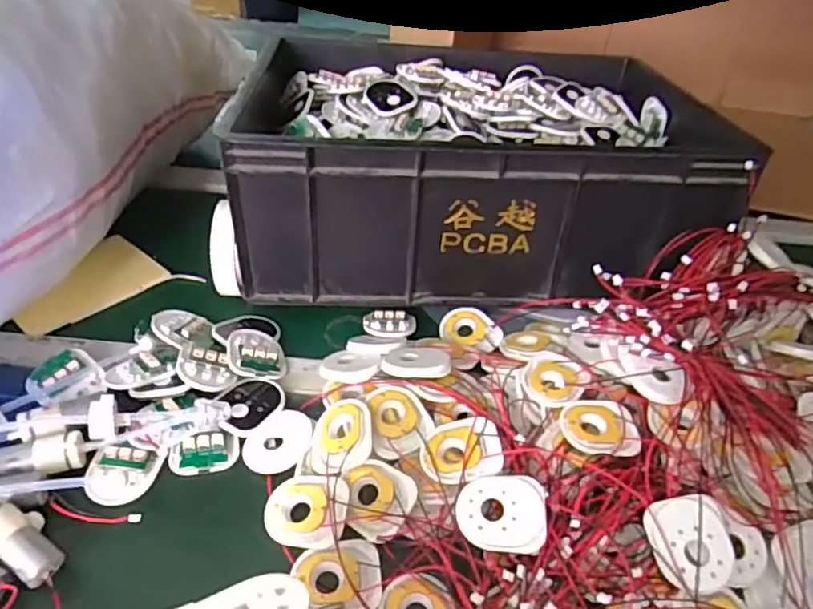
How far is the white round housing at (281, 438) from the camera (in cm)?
45.9
